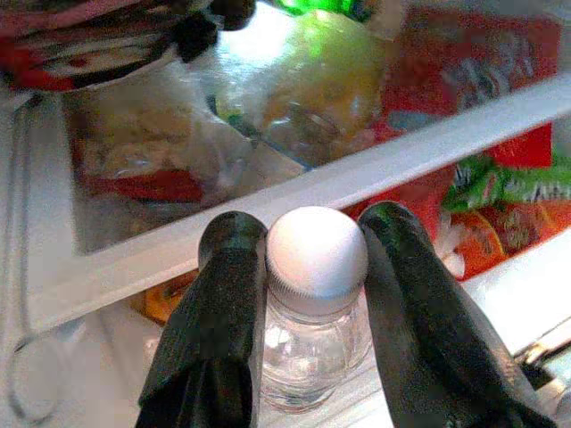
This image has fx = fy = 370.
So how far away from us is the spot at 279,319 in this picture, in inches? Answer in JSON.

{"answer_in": 3.9}

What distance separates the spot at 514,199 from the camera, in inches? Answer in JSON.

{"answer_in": 16.7}

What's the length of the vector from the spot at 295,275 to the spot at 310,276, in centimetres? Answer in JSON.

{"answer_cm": 0.3}

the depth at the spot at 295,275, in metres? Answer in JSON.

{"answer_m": 0.086}

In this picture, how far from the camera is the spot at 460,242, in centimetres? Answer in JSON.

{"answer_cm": 42.6}

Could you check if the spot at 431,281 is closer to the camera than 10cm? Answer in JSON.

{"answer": true}

